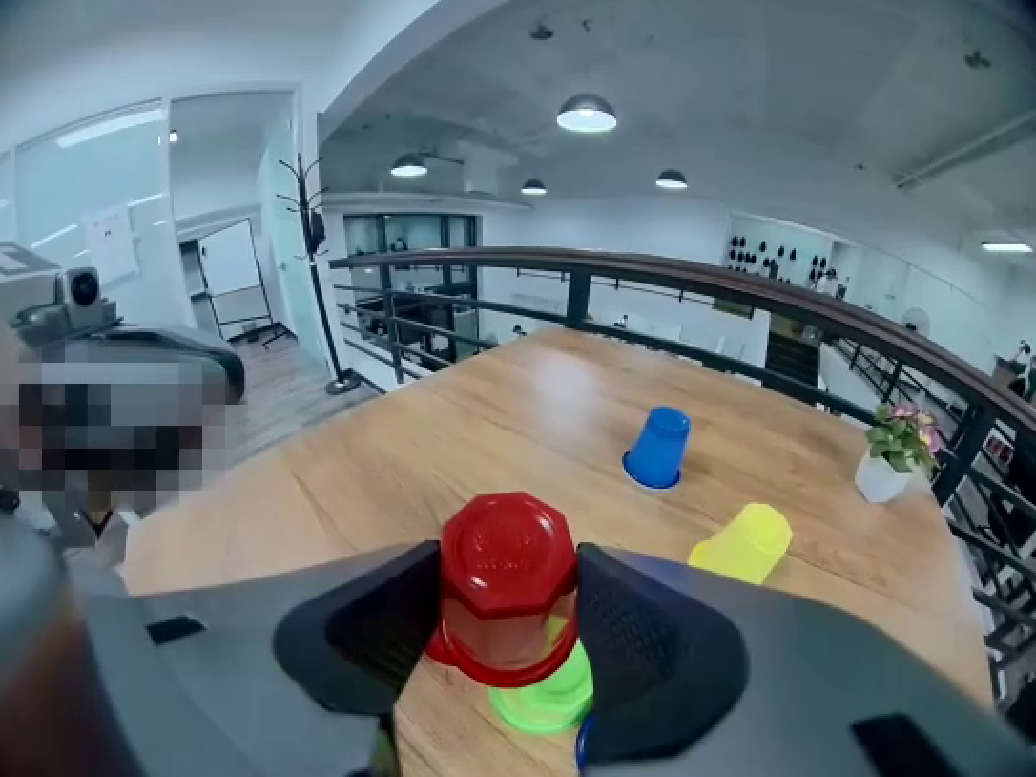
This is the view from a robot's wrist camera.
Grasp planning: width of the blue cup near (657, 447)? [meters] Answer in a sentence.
The real width of the blue cup near (657, 447) is roughly 0.057 meters.

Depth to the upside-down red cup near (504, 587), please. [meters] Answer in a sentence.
In this image, the depth of the upside-down red cup near (504, 587) is roughly 0.082 meters.

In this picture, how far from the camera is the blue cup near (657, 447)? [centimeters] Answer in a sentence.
Seen from the camera, the blue cup near (657, 447) lies at a depth of 29.1 centimeters.

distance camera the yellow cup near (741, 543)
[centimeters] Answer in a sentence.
The distance from the camera to the yellow cup near (741, 543) is 17.4 centimeters.

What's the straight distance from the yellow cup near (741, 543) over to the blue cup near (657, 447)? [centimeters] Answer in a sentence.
From the yellow cup near (741, 543) to the blue cup near (657, 447) it is 13.3 centimeters.

